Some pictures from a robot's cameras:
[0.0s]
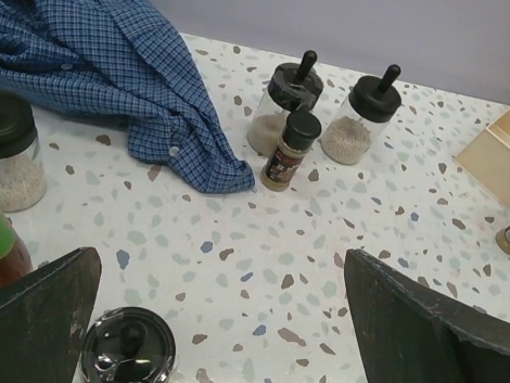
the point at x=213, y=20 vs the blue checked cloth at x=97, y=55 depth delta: 19.3 centimetres.
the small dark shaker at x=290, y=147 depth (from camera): 47.4 centimetres.
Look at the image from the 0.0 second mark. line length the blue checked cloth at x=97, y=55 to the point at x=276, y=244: 30.2 centimetres.
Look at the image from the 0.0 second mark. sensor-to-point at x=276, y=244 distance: 48.7 centimetres.
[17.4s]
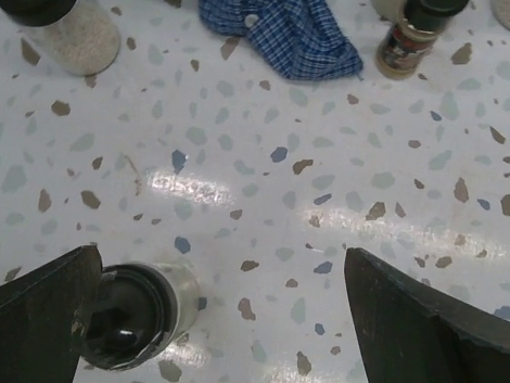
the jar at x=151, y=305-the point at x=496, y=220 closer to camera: The jar at x=151, y=305.
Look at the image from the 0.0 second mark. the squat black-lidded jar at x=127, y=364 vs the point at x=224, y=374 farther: The point at x=224, y=374.
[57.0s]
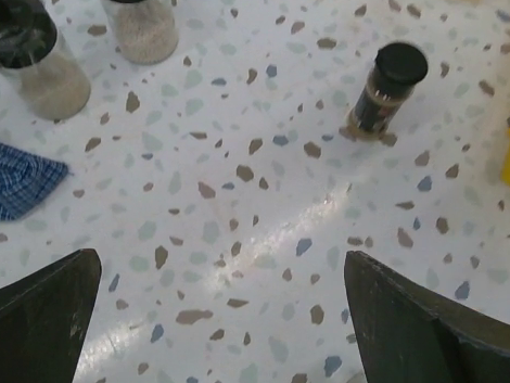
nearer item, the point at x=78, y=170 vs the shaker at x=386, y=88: The shaker at x=386, y=88.
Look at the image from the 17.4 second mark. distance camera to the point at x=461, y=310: 9.1 centimetres.
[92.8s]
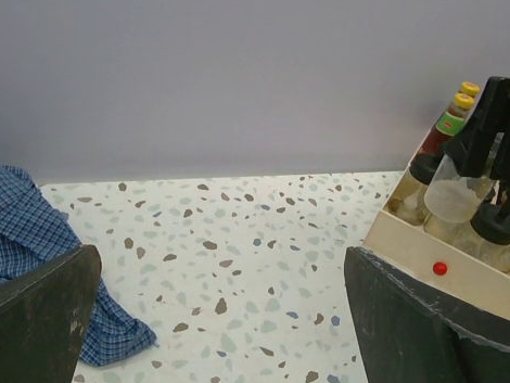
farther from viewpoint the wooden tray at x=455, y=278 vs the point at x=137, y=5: The wooden tray at x=455, y=278.
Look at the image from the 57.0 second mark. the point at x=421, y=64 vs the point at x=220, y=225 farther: The point at x=220, y=225.
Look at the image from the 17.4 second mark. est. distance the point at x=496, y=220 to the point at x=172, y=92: 30.1 centimetres.
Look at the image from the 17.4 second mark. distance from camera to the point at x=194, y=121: 37.8 centimetres.
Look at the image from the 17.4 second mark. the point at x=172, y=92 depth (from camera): 38.4 centimetres.
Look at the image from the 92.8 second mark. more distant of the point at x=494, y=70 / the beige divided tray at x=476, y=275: The point at x=494, y=70.
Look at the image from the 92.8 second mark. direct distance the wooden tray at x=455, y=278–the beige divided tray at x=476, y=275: 3.1 centimetres.
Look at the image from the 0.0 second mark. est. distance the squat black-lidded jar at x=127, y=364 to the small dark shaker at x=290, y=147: 28.8 centimetres.
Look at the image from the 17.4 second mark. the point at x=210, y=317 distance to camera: 35.1 centimetres.
